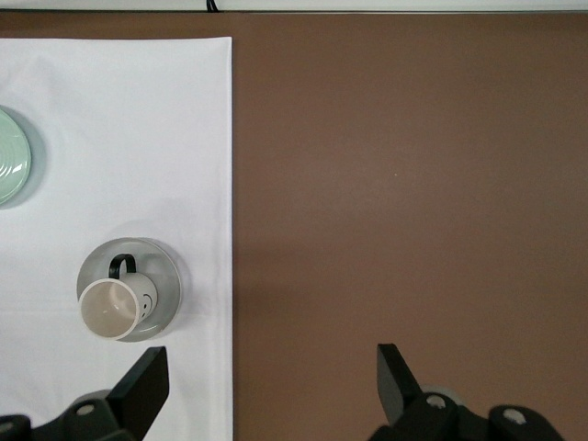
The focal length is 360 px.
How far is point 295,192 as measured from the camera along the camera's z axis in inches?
24.21

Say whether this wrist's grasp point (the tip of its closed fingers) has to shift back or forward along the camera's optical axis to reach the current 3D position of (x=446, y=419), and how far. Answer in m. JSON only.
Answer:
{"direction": "back", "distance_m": 0.068}

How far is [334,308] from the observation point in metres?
0.622

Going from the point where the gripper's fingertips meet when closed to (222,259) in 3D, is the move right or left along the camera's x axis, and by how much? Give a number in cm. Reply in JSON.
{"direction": "left", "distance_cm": 11.8}

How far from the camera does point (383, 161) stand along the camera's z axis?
0.608 meters

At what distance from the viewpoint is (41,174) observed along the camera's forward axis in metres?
0.626

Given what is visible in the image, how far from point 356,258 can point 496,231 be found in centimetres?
24.4

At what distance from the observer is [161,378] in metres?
0.142

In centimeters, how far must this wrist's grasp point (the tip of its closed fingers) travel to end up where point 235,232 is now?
46.9

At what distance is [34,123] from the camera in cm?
62.1

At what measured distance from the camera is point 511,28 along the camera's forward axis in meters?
0.592

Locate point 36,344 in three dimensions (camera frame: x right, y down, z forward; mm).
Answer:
(-474, 223, 641)

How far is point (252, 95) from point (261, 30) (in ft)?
0.362

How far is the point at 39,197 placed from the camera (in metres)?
0.628

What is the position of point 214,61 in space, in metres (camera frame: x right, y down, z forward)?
(-0.141, -0.277, 0.608)

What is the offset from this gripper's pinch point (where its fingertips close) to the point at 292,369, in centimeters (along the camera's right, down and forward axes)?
(0.4, 20.3, 46.5)

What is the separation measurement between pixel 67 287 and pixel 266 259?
365mm

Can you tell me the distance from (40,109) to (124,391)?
2.263 ft

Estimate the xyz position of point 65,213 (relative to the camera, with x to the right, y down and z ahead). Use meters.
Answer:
(-0.411, -0.015, 0.629)

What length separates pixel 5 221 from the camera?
632mm

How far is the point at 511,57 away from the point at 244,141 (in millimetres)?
473

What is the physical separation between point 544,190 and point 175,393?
29.05 inches
